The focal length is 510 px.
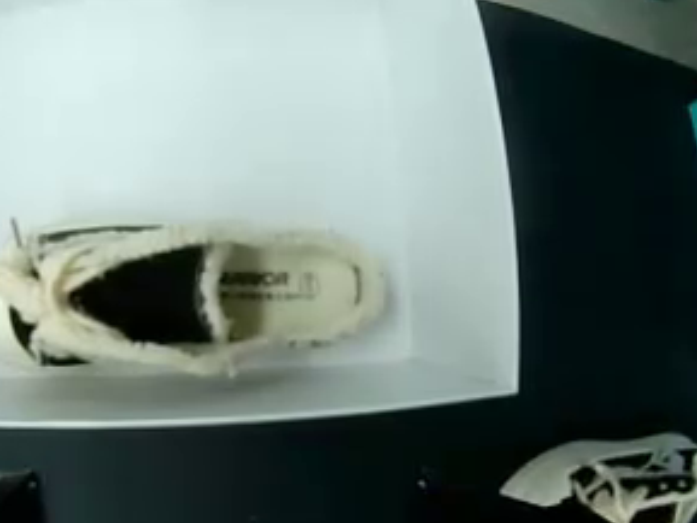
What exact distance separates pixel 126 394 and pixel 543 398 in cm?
31.8

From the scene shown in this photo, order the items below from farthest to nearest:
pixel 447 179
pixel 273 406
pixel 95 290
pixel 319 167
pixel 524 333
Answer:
pixel 524 333
pixel 319 167
pixel 447 179
pixel 95 290
pixel 273 406

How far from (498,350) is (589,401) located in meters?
0.23

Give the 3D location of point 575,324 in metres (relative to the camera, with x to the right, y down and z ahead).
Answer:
(0.195, 0.048, 0.402)

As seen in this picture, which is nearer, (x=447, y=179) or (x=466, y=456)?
(x=447, y=179)

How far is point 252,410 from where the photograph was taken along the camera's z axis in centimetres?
21.1

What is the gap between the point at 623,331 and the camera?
16.40 inches

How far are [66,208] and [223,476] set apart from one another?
217 mm

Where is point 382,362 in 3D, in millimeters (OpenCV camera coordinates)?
(24, 69, 348)

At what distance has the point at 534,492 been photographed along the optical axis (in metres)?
0.33

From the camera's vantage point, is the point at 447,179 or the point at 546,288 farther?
the point at 546,288

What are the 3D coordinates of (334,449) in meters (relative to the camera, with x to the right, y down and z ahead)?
(-0.007, 0.131, 0.343)

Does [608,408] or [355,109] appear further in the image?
[608,408]

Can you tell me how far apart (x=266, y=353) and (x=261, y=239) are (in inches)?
3.23

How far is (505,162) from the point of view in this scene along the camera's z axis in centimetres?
23.3

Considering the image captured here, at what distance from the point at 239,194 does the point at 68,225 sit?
4.74 inches

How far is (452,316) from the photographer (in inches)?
11.63

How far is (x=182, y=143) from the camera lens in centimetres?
33.2

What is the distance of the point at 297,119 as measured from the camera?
0.35 metres

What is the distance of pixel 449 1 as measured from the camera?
10.28 inches

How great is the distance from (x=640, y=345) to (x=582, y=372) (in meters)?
0.08

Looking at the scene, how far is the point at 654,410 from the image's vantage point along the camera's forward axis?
0.42 meters

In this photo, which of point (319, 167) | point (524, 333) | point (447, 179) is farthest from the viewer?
point (524, 333)
